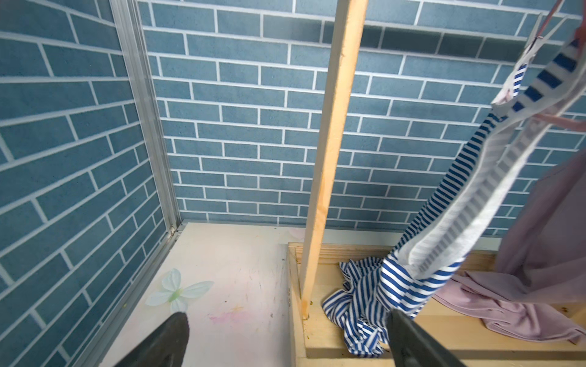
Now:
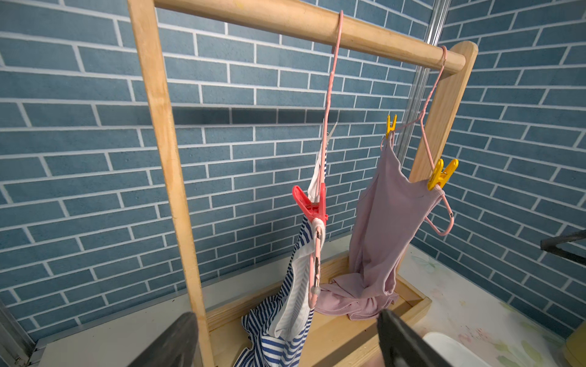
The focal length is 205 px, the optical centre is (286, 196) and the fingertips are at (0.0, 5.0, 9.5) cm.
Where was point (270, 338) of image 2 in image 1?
[395, 268]
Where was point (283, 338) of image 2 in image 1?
[411, 275]
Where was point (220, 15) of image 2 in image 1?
out of view
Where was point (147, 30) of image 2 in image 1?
out of view
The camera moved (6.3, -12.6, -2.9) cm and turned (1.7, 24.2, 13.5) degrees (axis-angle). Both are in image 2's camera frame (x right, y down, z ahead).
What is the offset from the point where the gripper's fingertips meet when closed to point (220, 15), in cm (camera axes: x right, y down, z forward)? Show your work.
Same point in image 1: out of view, so can't triangulate
Estimated depth ≈ 17.2 cm
Right of the camera ≈ -5.5 cm
Down from the camera ≈ -14.2 cm
Offset = (right, down, depth) - fingertips = (-5.5, -14.2, 17.2) - (0.0, 5.0, 9.5) = (-5.5, -19.2, 7.7) cm
If I closed now, would that point be between the fingertips? no
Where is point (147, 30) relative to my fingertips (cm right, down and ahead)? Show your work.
Same point in image 1: out of view, so can't triangulate
Estimated depth ≈ 14.3 cm
Right of the camera ≈ -9.7 cm
Down from the camera ≈ -10.8 cm
Offset = (right, down, depth) - fingertips = (-9.7, -10.8, 14.3) - (0.0, 5.0, 9.5) = (-9.7, -15.8, 4.8) cm
If I closed now, would that point be between the fingertips? no
